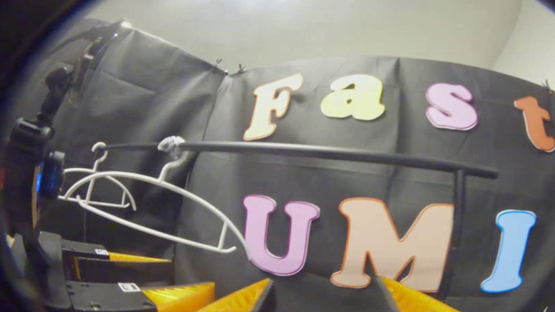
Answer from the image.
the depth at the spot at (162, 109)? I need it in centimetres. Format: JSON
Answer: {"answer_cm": 91}
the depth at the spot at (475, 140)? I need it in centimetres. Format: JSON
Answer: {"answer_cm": 46}
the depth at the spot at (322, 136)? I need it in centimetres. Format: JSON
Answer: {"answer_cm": 73}
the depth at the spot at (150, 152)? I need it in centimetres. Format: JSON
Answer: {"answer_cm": 79}
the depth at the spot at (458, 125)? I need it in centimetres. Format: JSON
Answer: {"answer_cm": 51}
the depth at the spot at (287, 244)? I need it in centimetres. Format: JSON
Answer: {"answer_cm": 64}
